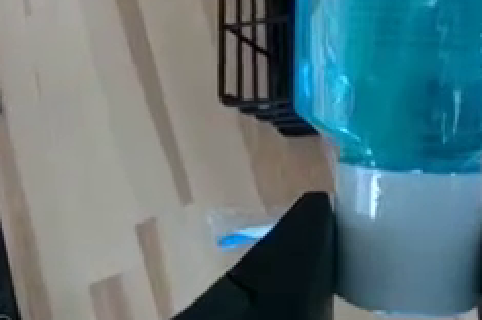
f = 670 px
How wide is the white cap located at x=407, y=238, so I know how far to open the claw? 2.0 cm
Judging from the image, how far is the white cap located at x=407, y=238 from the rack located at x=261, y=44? 34.6 cm
